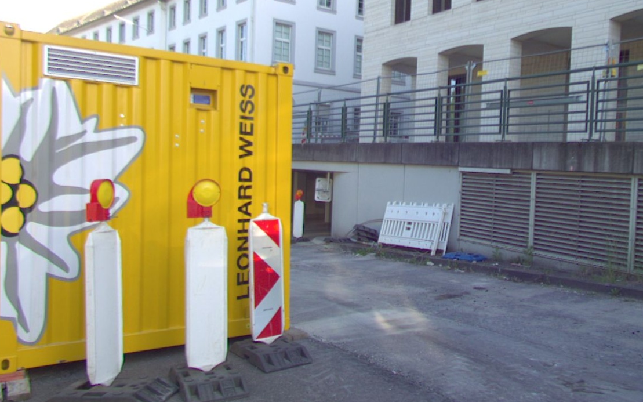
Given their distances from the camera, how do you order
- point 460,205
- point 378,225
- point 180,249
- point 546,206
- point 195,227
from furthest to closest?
point 378,225
point 460,205
point 546,206
point 180,249
point 195,227

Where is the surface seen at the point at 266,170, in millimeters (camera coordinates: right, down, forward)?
(-507, -281, 5667)

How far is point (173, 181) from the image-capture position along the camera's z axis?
5.28 meters

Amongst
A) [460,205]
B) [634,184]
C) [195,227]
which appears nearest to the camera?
[195,227]

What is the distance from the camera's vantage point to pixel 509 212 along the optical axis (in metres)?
10.7

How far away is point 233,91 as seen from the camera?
216 inches

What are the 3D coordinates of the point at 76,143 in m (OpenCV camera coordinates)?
(-1.91, -0.44, 4.87)

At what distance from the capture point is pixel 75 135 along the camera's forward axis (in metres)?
4.85

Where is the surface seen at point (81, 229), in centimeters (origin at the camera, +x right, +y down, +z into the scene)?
(-189, 22, 494)

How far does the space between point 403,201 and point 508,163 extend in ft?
11.5

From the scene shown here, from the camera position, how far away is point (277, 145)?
5.69 m

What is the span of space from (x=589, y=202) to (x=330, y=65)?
30166mm

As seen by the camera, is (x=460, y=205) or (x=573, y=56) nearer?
(x=460, y=205)

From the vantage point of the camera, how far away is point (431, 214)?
12.3m

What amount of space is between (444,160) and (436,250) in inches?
73.8

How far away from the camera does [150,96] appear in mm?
5164

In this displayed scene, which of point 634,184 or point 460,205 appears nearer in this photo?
point 634,184

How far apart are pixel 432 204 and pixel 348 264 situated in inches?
89.0

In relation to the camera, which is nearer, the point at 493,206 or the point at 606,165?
the point at 606,165

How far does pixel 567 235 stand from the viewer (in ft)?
30.9

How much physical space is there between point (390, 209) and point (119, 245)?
9821 millimetres

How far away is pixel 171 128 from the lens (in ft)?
17.2

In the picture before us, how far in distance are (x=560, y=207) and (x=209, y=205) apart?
708cm
